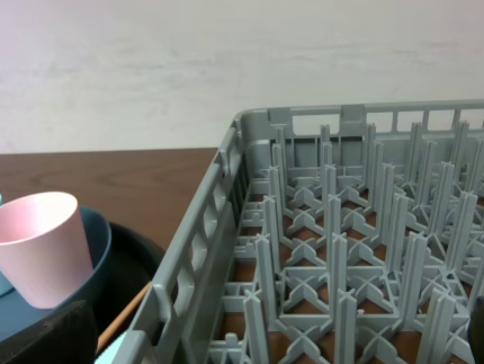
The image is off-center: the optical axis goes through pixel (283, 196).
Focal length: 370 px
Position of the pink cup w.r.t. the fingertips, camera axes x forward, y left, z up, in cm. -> (19.3, 18.5, -2.1)
